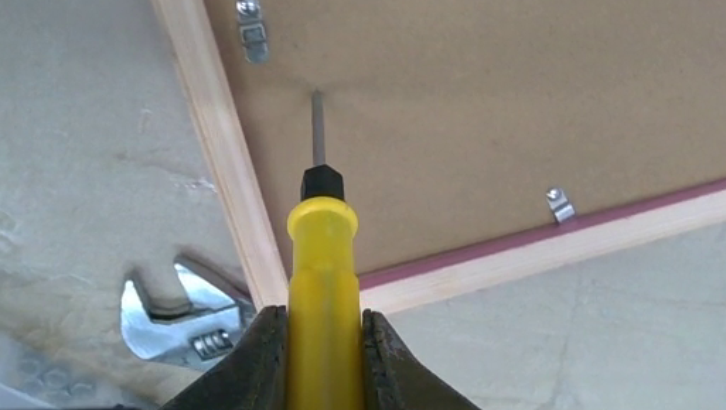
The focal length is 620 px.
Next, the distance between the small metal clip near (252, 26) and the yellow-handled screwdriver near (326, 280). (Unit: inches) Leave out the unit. 4.2
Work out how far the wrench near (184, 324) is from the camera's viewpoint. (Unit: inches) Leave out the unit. 9.9
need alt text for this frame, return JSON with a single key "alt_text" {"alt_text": "Gripper holding a yellow screwdriver above the back of a wooden frame, with an adjustable wrench nearby on a grey surface"}
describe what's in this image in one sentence A gripper with dark fingers holds a yellow-handled tool over the brown backing of a wooden frame with small metal clips, with an adjustable wrench lying on the grey surface beside it.
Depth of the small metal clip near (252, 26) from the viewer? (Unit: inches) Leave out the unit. 8.2
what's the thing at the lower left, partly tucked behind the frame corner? It's a silver adjustable wrench.
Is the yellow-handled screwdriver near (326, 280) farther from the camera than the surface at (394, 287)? No.
